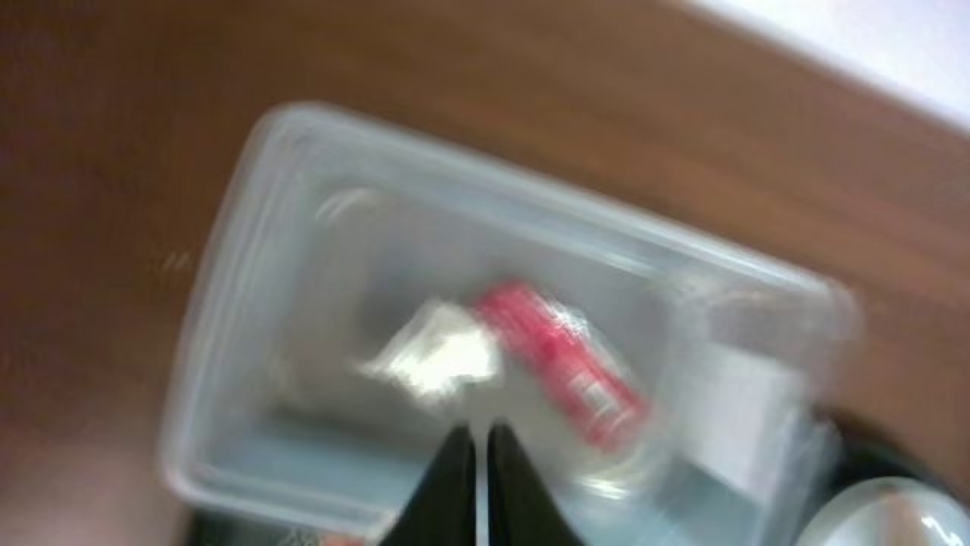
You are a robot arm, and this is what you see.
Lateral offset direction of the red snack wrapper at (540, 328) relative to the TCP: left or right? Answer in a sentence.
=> The side of the gripper that the red snack wrapper at (540, 328) is on is the right.
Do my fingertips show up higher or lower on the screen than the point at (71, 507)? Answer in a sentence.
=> In the photo, the fingertips appear higher than the point at (71, 507).
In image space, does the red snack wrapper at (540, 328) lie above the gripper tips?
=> Yes.
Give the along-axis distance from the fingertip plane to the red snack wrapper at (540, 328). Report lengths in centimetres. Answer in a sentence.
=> To be level with the red snack wrapper at (540, 328), the gripper must still advance 21.9 cm.
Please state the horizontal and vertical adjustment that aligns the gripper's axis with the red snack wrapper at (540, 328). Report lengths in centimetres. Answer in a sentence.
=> The sideways and vertical offset from the gripper's axis to the red snack wrapper at (540, 328) is 3.7 cm right and 11.1 cm down.
